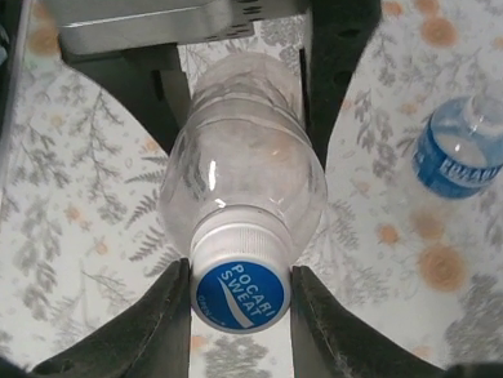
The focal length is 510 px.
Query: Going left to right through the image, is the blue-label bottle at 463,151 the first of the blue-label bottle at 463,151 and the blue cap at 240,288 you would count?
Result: no
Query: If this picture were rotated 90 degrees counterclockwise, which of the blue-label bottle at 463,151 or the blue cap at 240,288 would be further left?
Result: the blue-label bottle
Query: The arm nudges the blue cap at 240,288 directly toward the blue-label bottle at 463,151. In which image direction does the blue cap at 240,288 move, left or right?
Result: right
